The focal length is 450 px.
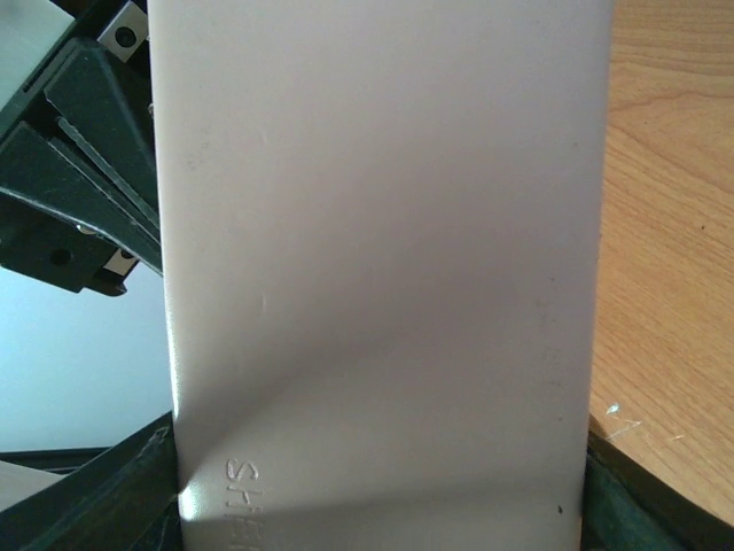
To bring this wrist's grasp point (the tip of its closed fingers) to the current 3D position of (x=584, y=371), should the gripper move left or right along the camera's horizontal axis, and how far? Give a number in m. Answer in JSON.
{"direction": "right", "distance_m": 0.035}

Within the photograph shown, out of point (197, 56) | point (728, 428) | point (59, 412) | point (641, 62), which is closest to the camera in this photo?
point (197, 56)

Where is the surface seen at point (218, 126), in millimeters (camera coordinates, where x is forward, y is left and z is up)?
(69, 23, 22)

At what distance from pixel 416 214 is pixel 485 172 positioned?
12 mm

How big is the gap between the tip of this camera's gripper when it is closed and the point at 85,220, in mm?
86

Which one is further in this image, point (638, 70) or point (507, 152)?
point (638, 70)

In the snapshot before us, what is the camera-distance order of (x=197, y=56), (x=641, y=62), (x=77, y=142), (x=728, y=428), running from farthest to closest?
(x=641, y=62) → (x=728, y=428) → (x=77, y=142) → (x=197, y=56)

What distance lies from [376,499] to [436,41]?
0.076 metres

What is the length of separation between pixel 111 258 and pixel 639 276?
0.824 feet

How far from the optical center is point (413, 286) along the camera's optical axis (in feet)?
0.238

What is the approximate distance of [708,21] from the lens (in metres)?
0.233

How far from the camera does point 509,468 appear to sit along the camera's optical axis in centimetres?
7.7

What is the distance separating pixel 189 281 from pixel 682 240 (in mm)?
244

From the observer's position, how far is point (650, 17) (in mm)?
257

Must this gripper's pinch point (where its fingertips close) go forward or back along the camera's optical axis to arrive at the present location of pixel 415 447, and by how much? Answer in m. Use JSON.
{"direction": "back", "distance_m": 0.018}

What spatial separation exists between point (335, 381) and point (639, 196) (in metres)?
0.239

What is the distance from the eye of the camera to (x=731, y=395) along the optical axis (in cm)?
19.9

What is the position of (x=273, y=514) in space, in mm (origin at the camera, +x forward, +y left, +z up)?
(77, 16, -42)

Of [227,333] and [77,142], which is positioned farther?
[77,142]

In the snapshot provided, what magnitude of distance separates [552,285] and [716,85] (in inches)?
9.17

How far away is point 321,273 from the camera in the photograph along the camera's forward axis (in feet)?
0.237

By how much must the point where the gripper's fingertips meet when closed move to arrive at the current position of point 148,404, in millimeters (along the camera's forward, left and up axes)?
(674, 378, -194)

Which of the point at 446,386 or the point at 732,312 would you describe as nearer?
the point at 446,386

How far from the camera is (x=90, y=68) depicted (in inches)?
4.48

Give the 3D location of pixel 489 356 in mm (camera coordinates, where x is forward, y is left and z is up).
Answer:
(75, -20, -14)

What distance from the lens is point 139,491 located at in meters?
0.072

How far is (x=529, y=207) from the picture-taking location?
7.0 centimetres
